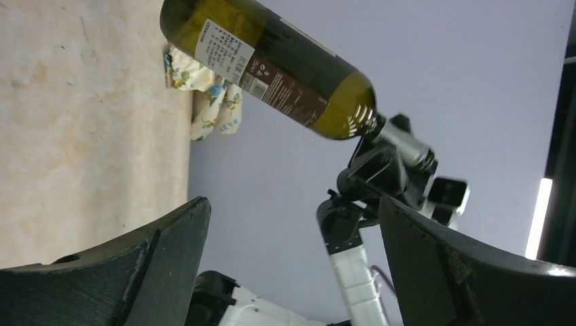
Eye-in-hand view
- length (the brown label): 0.080 m
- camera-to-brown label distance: 0.265 m
